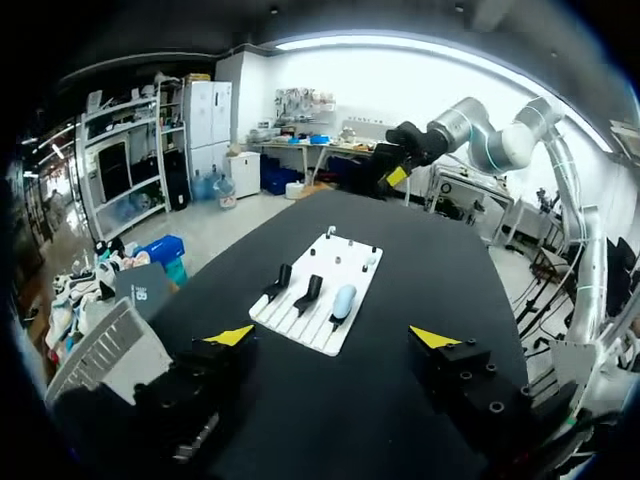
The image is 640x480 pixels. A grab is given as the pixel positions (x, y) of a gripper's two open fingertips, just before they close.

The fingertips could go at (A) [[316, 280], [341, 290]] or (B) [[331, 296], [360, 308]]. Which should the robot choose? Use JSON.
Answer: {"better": "B", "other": "misses"}

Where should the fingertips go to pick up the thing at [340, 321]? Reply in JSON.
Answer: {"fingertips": [[328, 303], [356, 313]]}

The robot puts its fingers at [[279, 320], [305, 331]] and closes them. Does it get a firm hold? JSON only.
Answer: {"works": false, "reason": "misses"}

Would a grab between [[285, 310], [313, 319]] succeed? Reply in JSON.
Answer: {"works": true}

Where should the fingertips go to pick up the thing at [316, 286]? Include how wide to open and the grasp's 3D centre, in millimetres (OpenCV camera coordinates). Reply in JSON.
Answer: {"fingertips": [[294, 296], [325, 306]], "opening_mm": 56, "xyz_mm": [-42, 82, 342]}

